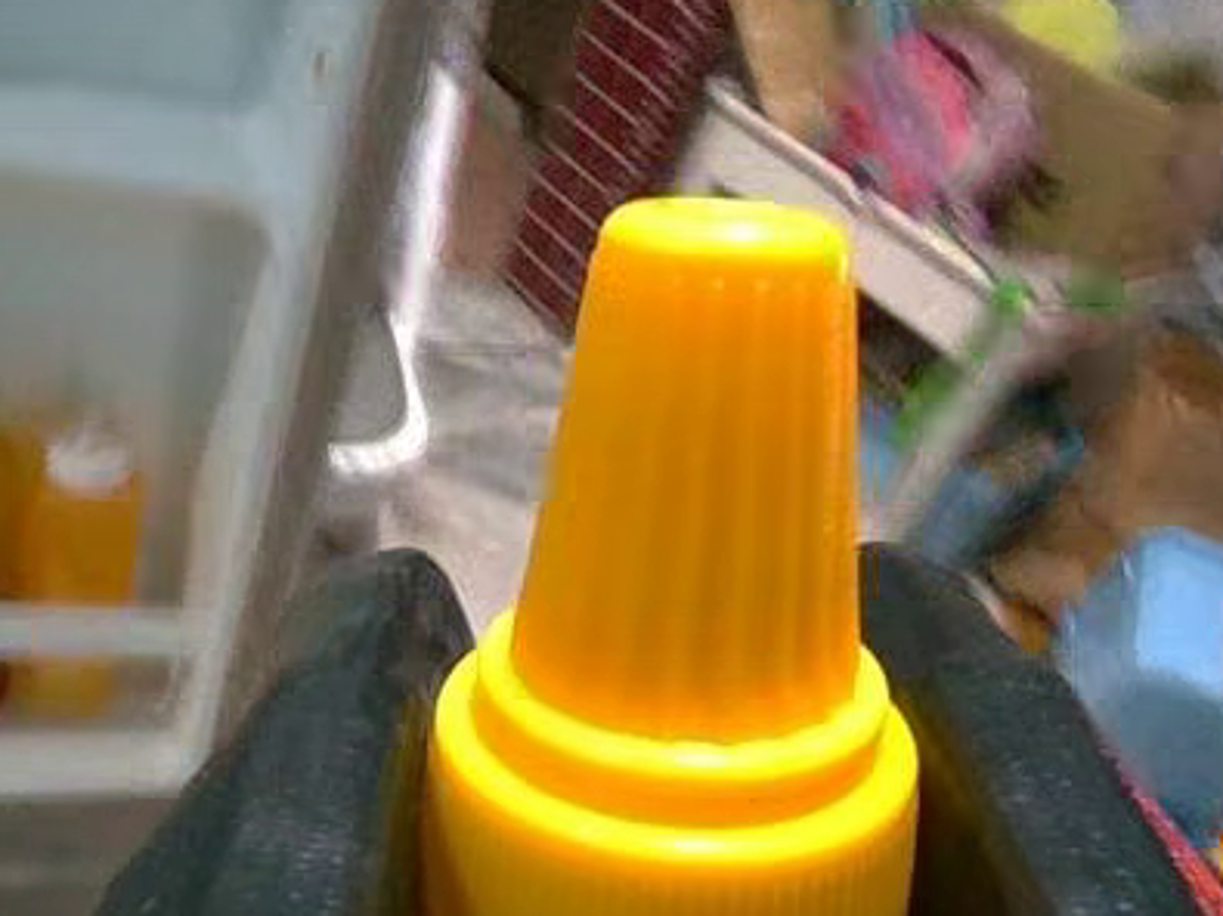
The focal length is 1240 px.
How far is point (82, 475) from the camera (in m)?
0.55
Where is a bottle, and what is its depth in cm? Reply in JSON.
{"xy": [82, 518], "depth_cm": 56.1}
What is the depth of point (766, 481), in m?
0.06
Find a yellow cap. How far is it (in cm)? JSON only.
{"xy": [667, 821], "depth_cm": 6.3}
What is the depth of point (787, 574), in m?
0.06
